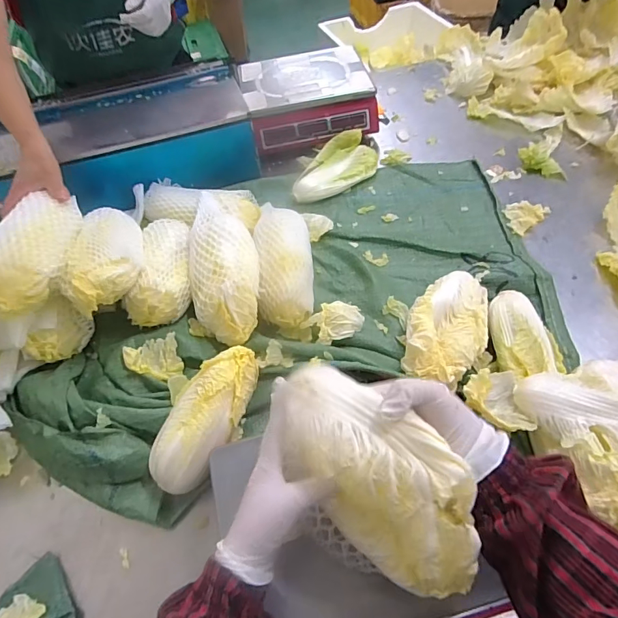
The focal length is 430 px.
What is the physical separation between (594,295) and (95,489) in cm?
81.8

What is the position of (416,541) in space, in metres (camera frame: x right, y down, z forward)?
(0.081, 0.174, 0.320)

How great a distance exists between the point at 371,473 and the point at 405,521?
0.140ft

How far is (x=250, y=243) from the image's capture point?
2.350 ft

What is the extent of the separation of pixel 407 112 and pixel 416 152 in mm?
177

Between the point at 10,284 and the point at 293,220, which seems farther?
the point at 293,220

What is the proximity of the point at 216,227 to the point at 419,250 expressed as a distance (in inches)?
14.53

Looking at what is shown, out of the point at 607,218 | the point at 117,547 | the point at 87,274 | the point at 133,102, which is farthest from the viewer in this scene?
the point at 133,102

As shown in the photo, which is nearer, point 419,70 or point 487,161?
point 487,161

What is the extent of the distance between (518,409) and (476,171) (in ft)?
1.88

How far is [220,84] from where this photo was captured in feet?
2.93

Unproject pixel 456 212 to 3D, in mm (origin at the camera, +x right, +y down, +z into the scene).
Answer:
(288, -190, 841)

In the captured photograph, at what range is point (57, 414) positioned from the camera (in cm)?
57.6

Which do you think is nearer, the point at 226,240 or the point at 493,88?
the point at 226,240

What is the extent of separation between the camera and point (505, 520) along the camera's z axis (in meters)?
0.31

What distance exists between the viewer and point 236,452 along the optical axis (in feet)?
1.64

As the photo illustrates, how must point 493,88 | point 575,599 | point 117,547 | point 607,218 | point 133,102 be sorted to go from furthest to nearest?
point 493,88
point 133,102
point 607,218
point 117,547
point 575,599

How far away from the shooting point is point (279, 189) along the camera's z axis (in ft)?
2.96

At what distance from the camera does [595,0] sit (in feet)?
3.80

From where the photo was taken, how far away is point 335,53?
3.428 feet

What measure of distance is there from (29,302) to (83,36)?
0.67 meters

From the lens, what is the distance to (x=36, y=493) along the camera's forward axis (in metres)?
0.58

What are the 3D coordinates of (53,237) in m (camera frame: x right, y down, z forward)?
(-0.365, -0.102, 0.611)
